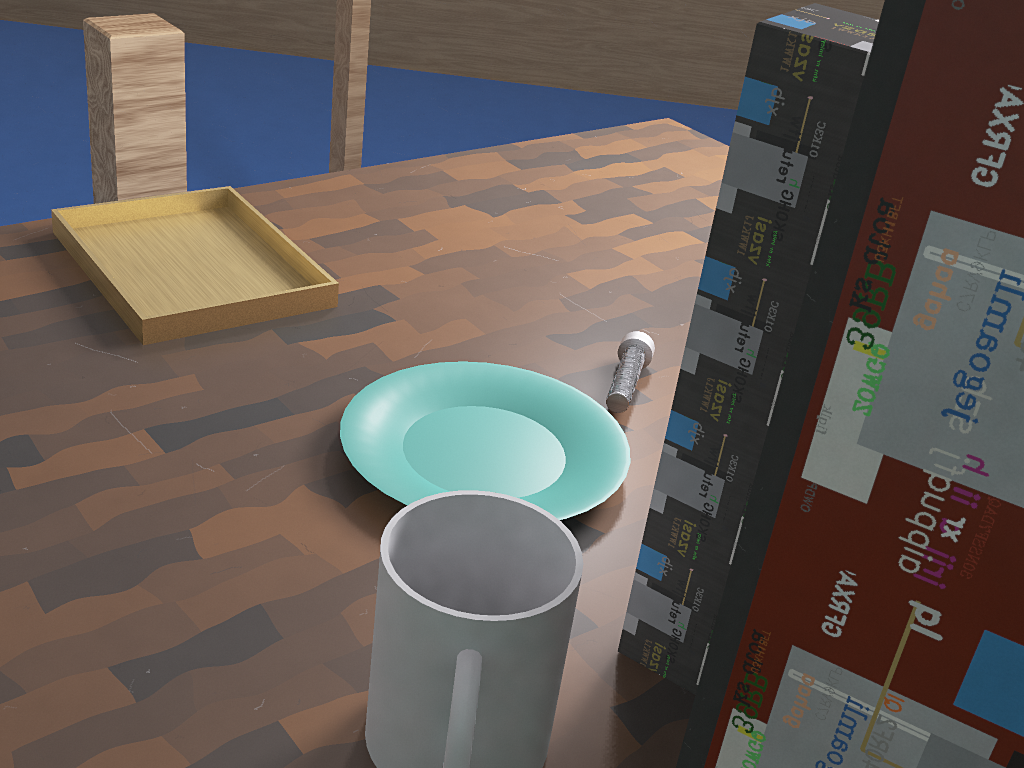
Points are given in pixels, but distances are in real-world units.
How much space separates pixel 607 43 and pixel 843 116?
3898 millimetres

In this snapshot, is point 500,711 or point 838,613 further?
point 500,711

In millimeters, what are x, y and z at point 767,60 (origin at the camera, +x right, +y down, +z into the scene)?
(96, -121, 458)

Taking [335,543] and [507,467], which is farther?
[507,467]

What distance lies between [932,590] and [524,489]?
40.6 centimetres

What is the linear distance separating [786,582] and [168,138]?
5.526ft

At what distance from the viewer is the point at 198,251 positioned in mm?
938

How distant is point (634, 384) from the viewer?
820mm

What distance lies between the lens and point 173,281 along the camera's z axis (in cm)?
89.1

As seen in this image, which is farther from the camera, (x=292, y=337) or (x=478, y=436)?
(x=292, y=337)

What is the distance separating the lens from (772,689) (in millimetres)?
370

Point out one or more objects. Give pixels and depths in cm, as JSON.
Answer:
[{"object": "plate", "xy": [485, 437], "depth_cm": 76.3}, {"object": "tray", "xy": [191, 263], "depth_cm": 91.9}]

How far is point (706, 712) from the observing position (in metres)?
0.39

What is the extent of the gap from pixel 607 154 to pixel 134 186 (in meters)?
0.92

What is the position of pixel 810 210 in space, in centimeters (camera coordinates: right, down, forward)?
(11.5, -6.7, 47.0)

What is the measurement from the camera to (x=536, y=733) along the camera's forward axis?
0.52 m

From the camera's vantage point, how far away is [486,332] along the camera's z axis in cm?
88.9

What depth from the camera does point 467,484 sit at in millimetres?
718
